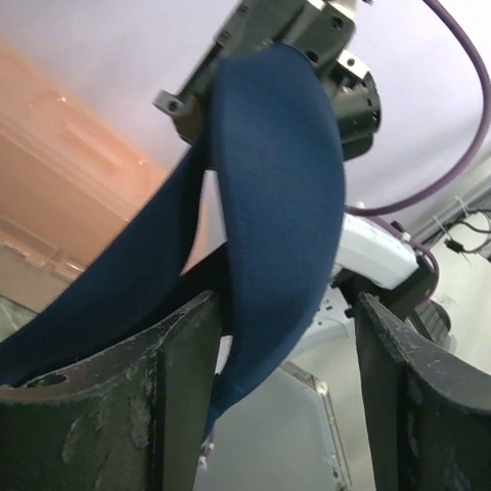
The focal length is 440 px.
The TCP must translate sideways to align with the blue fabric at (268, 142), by 6 mm to the left.
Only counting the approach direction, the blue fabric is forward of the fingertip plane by 33 mm.
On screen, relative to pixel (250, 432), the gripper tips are higher.
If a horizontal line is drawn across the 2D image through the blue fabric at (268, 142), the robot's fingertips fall below it.
